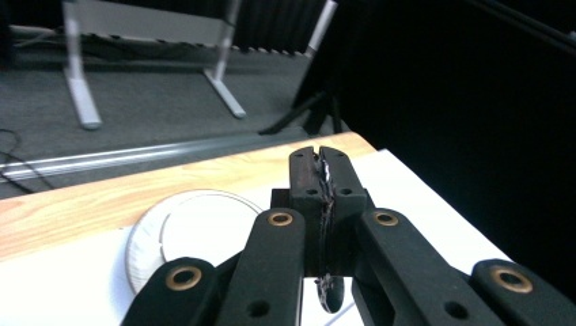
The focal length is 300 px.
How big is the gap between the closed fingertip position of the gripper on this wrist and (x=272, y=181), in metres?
0.404

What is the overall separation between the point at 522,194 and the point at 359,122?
784 millimetres

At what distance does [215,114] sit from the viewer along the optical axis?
167.3 centimetres

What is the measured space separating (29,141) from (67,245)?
1137mm

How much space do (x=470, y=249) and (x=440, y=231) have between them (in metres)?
0.064

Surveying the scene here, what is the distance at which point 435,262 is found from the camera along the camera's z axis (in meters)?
0.058

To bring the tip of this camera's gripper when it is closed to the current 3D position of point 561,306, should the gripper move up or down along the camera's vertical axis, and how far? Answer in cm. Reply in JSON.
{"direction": "down", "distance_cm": 1.7}

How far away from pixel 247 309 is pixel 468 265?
596 millimetres

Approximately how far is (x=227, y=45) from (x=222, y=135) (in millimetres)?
579

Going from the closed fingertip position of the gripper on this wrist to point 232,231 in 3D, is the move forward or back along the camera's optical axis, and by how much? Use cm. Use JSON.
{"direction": "forward", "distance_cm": 22.4}

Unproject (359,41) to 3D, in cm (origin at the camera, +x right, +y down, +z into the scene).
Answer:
(35.7, -61.1, 147.3)

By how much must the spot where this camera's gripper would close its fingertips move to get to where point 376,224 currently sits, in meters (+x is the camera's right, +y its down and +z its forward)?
(0.012, 0.007, -0.043)

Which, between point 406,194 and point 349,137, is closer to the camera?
point 406,194

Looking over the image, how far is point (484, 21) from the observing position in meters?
1.027

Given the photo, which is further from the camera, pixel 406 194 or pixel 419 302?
pixel 406 194

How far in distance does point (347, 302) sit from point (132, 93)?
5.196 feet

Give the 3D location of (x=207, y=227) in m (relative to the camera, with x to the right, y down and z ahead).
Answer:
(-0.090, 0.071, 0.327)

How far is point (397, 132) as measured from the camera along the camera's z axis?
53.61 inches

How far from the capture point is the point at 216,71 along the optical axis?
1.853 meters

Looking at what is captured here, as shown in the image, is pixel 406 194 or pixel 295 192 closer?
pixel 295 192

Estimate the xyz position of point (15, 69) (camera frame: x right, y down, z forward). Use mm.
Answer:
(-1275, -437, 1372)

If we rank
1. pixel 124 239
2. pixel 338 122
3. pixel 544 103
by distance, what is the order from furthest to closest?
pixel 338 122 > pixel 544 103 > pixel 124 239

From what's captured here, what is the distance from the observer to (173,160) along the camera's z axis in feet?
4.309

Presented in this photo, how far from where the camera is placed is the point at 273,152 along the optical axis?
591mm

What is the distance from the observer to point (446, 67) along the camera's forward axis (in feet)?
3.764

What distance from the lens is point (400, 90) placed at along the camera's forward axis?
133.3 cm

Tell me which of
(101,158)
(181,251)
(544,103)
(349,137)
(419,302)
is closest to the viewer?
(419,302)
